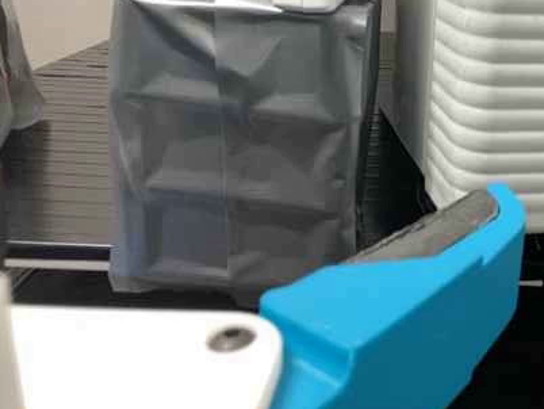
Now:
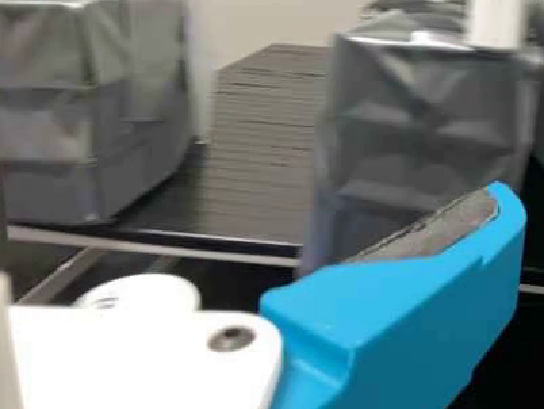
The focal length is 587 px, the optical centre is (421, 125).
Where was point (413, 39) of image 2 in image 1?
[216, 0]
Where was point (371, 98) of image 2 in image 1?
[171, 70]
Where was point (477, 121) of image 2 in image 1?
[299, 94]
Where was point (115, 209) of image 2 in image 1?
out of view
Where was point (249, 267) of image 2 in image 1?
[69, 274]
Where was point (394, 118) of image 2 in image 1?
[202, 94]
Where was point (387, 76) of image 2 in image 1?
[188, 44]
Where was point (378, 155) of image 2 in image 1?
[188, 138]
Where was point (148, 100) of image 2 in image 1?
out of view
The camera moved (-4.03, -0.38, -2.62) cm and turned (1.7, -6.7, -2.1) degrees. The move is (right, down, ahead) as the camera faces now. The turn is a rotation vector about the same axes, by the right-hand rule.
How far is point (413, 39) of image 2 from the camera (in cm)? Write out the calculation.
In image 1: (216, 0)
Lens distortion: small
Corrected for the turn = (216, 0) rotated by (-1.7, 6.7, 2.1) degrees = (295, 16)
Disparity in x = 295 − 413 = -118 px
Pixels from centre = 295 − 421 = -126 px
Depth = (focal length × move right − pixels from centre × move ahead) ÷ disparity = (587 × (-4.03) − (-126) × (-2.62)) ÷ (-118) = (-2365.61 − 330.12) ÷ (-118) = -2695.73 ÷ (-118) = 22.8 cm
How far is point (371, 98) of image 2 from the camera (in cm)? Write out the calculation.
In image 1: (171, 70)
Lens distortion: small
Corrected for the turn = (171, 70) rotated by (-1.7, 6.7, 2.1) degrees = (251, 82)
Disparity in x = 251 − 371 = -120 px
Pixels from centre = 251 − 421 = -170 px
Depth = (focal length × move right − pixels from centre × move ahead) ÷ disparity = (587 × (-4.03) − (-170) × (-2.62)) ÷ (-120) = (-2365.61 − 445.4) ÷ (-120) = -2811.01 ÷ (-120) = 23.4 cm
